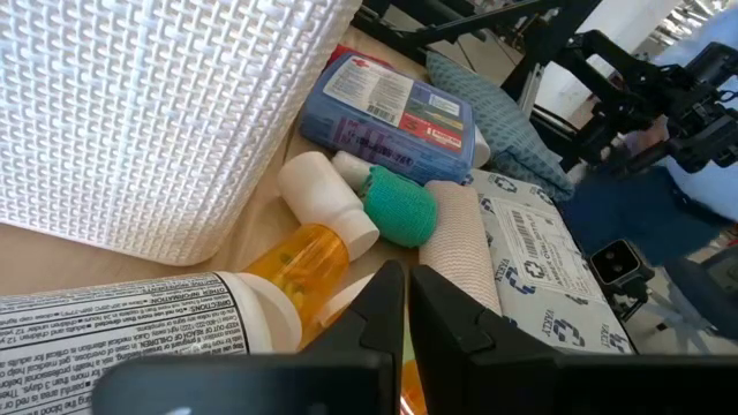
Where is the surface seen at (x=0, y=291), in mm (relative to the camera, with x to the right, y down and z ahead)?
(-157, 33, 156)

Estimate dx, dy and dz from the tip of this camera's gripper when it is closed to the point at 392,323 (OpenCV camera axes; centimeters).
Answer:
(-0.6, 0.1, -4.1)

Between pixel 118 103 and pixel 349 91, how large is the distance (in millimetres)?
246

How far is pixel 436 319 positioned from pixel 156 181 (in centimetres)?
14.8

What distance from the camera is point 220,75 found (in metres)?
0.137

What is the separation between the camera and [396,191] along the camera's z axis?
28.8 centimetres

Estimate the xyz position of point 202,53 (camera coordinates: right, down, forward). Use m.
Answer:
(-0.060, -0.056, 0.131)

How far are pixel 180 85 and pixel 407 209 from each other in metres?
0.185

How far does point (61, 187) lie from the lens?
0.544 ft

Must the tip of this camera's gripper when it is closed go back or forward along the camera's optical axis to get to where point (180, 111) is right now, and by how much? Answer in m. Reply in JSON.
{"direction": "forward", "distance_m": 0.035}

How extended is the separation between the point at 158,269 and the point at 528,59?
0.927 meters

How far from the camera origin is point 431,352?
0.078m

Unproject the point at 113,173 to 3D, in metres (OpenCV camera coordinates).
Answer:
(-0.113, -0.017, 0.162)

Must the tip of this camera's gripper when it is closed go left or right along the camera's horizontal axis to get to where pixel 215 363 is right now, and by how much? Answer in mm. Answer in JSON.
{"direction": "left", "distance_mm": 25}

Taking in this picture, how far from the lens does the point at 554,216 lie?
17.75 inches

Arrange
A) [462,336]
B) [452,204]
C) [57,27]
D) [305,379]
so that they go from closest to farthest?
[305,379]
[462,336]
[57,27]
[452,204]

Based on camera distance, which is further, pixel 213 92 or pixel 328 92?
pixel 328 92

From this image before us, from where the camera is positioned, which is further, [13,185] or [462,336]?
[13,185]

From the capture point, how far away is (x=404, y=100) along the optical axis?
399 mm

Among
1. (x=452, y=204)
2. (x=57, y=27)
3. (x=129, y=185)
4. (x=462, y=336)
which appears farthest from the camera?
(x=452, y=204)

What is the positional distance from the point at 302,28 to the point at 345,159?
0.606ft

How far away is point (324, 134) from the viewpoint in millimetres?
340

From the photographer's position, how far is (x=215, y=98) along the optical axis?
5.57 inches

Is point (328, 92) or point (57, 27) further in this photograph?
point (328, 92)

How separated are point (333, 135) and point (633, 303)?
17.92 inches

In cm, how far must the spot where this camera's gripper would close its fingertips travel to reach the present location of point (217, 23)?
10.5

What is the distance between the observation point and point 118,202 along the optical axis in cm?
17.4
